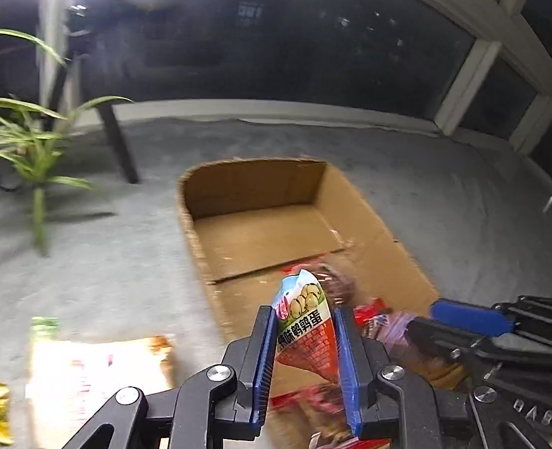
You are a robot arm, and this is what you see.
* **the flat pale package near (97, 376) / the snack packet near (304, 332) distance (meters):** 0.143
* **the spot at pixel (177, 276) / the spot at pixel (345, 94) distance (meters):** 0.503
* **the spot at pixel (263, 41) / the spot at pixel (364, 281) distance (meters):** 0.394
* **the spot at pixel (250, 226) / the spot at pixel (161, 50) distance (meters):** 0.304
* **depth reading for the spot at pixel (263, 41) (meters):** 0.430
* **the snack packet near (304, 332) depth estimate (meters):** 0.108
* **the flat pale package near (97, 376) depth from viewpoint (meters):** 0.152
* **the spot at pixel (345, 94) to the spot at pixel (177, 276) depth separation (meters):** 0.322
